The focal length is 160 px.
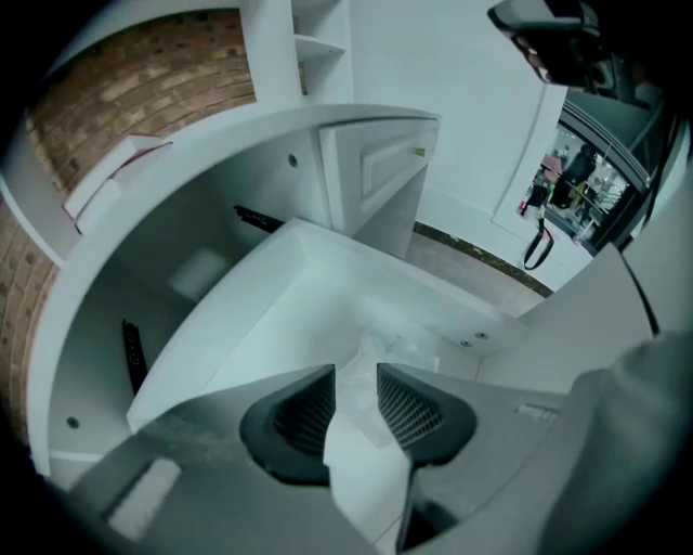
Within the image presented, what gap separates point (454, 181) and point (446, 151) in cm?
16.4

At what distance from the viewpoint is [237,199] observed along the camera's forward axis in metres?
0.274

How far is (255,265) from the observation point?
7.27 inches

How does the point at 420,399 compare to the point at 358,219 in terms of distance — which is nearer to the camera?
the point at 420,399

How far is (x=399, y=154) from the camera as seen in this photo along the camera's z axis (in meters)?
0.261

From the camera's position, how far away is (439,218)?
0.904m

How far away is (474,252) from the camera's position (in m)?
0.954

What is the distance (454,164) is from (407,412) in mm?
995

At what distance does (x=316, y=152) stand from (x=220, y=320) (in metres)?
0.222

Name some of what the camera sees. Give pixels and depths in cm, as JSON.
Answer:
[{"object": "white desk drawer", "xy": [244, 315], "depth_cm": 19.3}]

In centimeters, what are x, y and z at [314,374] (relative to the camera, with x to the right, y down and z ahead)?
(-2.2, 5.7, 9.1)

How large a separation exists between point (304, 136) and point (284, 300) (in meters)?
0.209

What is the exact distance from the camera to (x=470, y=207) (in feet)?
2.464

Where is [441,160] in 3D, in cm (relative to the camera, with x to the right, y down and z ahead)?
(45.8, -61.3, 65.5)

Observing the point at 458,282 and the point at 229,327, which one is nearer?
the point at 229,327

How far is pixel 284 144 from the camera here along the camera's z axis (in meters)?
0.146

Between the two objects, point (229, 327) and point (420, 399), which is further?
point (229, 327)

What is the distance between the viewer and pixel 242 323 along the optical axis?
19.3 centimetres
